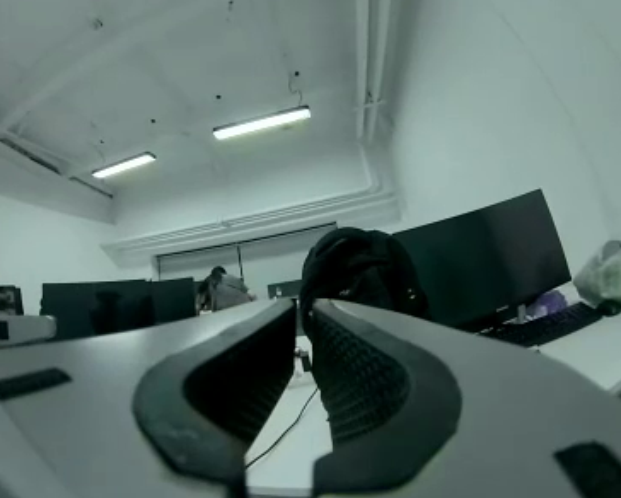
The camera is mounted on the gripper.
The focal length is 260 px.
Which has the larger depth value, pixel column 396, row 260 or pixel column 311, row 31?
pixel column 311, row 31
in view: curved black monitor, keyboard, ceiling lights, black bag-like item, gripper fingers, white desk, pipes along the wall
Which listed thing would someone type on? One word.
Keyboard
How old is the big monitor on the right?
Can't tell its age from a photo.
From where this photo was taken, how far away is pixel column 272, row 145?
~378 centimetres
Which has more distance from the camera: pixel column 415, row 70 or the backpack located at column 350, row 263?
pixel column 415, row 70
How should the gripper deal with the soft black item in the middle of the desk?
Pinch a fold of the fabric firmly and lift slowly, since it may sag or shift as it comes up.
